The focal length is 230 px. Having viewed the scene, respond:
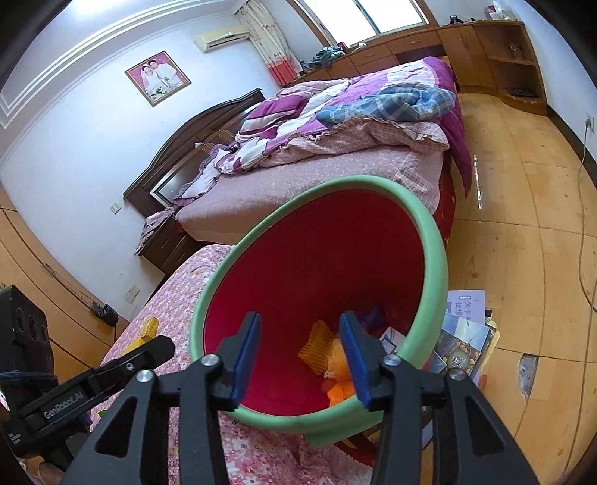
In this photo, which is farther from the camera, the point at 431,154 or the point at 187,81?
the point at 187,81

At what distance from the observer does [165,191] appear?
71.50 inches

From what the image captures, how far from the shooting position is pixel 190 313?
0.294 m

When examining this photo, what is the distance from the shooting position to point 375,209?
212 millimetres

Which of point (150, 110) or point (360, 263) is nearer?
point (360, 263)

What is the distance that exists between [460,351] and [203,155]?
8.007 ft

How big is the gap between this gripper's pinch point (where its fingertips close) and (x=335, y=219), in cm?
16.4

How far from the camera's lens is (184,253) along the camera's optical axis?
1.807 m

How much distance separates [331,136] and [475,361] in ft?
2.071

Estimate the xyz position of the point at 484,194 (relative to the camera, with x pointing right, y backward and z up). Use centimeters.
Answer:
(83.5, -75.6, 29.4)

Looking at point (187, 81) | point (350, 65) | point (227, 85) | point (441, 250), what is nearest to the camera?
point (441, 250)

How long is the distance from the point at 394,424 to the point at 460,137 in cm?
75.1

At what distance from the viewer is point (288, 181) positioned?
2.366ft

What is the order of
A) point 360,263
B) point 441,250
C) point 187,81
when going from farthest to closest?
point 187,81
point 360,263
point 441,250

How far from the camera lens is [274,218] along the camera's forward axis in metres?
0.284

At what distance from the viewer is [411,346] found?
4.10 inches

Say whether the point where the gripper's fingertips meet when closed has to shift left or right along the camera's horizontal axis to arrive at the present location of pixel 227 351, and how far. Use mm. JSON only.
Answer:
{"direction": "left", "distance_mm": 31}

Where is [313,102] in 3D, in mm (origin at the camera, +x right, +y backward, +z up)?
(94, -1290, 1063)

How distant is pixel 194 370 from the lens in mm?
70

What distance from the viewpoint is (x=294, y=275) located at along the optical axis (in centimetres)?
32.0

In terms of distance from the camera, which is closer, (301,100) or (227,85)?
(301,100)

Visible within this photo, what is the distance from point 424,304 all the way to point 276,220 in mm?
212

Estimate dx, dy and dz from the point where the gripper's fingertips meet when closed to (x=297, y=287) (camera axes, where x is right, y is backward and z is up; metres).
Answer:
(-0.004, -0.202, -0.003)

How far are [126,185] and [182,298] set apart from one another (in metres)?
2.085

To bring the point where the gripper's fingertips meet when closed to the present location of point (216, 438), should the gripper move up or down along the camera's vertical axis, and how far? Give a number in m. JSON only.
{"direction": "down", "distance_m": 0.016}

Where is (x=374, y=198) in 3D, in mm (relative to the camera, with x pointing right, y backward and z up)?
(70, -201, 57)

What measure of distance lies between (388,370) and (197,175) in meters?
2.322
